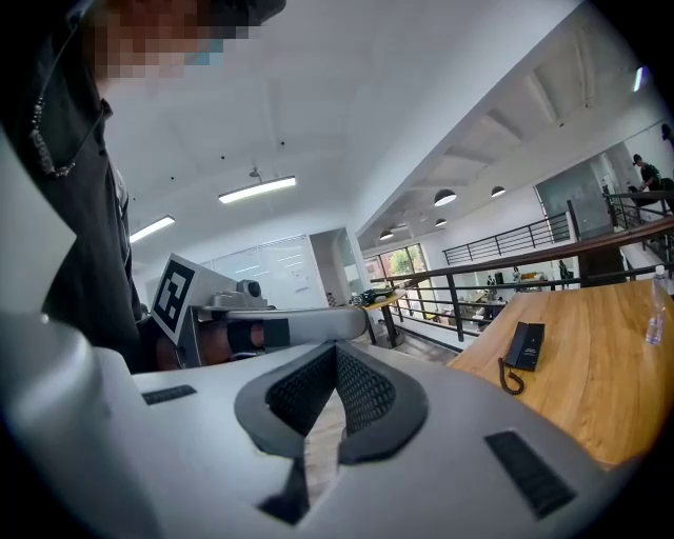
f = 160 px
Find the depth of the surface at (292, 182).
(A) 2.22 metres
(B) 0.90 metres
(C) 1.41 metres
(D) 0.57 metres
(A) 2.22 metres
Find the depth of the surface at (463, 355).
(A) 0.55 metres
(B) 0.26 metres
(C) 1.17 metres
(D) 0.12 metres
(A) 0.55 metres
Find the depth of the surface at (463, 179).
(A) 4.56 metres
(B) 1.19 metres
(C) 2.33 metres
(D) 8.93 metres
(A) 4.56 metres
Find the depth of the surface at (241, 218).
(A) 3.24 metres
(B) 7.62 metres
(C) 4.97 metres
(A) 3.24 metres
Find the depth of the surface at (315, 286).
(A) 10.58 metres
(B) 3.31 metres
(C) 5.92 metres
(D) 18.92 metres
(B) 3.31 metres
